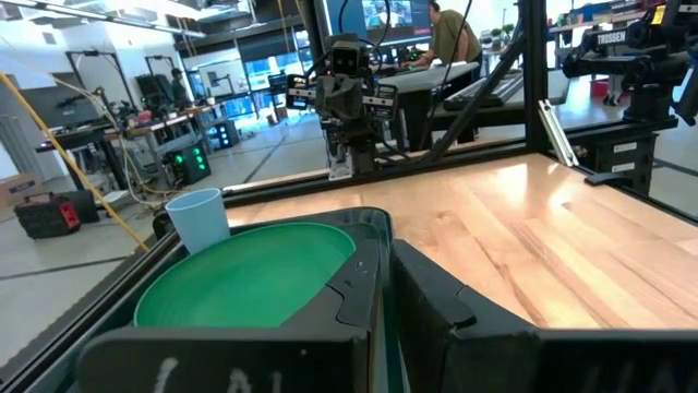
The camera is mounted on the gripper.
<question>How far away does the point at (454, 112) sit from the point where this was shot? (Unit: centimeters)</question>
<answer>~95.9 centimeters</answer>
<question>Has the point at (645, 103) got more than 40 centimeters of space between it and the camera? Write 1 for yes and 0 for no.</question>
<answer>1</answer>
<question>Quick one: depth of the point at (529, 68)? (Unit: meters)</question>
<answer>~0.685 meters</answer>
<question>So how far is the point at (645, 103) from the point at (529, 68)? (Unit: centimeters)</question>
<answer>~25.7 centimeters</answer>
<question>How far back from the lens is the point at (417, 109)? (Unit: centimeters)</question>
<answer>~104.6 centimeters</answer>
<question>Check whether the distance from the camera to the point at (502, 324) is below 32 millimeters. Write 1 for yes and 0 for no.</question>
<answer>0</answer>
